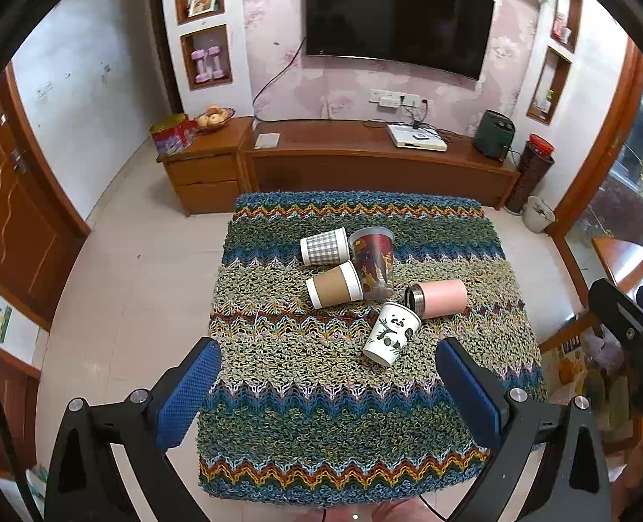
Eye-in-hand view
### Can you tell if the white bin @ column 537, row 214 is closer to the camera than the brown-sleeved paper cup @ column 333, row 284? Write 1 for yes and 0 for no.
0

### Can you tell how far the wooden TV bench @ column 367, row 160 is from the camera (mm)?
That's 1332 mm.

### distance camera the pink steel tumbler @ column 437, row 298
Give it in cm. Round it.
The depth is 40 cm.

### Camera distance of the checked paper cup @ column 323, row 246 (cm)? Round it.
I'd say 47 cm.

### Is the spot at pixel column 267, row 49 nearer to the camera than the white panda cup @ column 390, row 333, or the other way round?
I'd say the white panda cup @ column 390, row 333.

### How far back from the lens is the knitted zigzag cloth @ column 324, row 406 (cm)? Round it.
Roughly 36 cm.

